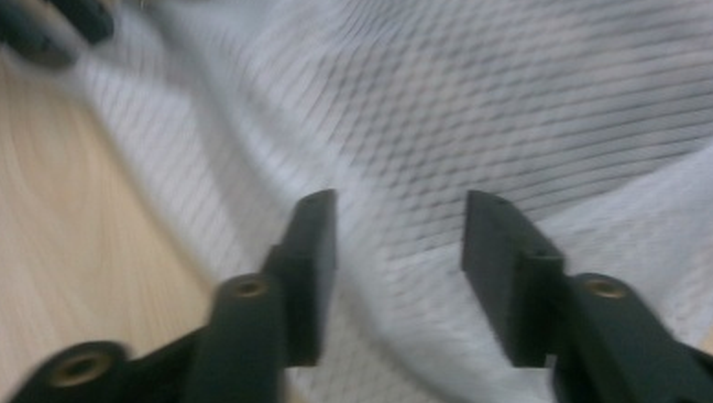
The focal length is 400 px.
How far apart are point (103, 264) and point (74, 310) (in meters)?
0.020

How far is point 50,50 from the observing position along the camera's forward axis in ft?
0.586

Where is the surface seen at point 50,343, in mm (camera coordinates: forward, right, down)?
(155, -118, 55)

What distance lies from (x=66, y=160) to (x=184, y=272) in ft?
0.262

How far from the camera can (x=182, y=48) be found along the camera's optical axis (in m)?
0.205

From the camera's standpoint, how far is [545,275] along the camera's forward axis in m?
0.072

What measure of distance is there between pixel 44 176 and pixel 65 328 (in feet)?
0.235

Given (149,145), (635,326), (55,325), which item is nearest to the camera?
(635,326)

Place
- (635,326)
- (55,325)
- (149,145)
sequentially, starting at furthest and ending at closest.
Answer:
(149,145), (55,325), (635,326)

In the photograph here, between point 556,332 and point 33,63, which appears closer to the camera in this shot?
point 556,332

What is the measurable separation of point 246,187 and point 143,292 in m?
0.061

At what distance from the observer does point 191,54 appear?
20.3 cm

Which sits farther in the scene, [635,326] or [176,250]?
[176,250]

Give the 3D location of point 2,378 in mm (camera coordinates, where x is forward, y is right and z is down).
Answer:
(149, -129, 64)

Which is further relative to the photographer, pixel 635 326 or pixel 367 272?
pixel 367 272

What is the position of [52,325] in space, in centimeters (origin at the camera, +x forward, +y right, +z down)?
(15.8, -11.9, 4.8)

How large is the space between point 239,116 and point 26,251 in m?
0.105

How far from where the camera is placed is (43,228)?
17.3cm

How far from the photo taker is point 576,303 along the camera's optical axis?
0.066 m

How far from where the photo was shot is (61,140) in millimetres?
191

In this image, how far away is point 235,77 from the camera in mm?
197

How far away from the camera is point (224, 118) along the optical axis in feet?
0.642
